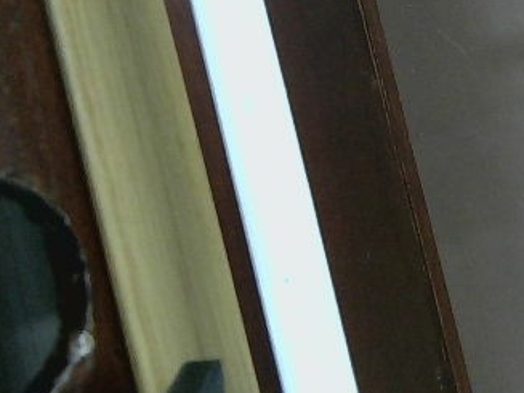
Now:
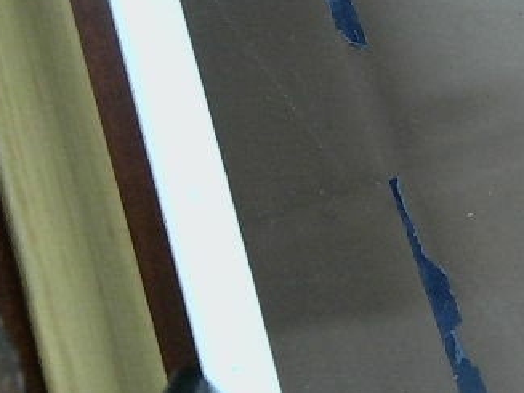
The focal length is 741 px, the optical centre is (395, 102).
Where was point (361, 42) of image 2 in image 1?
out of view
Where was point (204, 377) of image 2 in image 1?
moved
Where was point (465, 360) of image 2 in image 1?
out of view
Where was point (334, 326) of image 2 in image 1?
out of view
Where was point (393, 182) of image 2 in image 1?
out of view
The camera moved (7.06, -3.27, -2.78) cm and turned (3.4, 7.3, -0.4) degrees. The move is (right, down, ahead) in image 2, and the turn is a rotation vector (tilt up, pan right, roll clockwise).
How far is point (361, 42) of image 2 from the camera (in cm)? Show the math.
Same point in image 1: out of view, so can't triangulate
Depth ≈ 28.9 cm
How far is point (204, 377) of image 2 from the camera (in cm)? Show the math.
Same point in image 1: it moved, so can't triangulate
Depth ≈ 13.6 cm
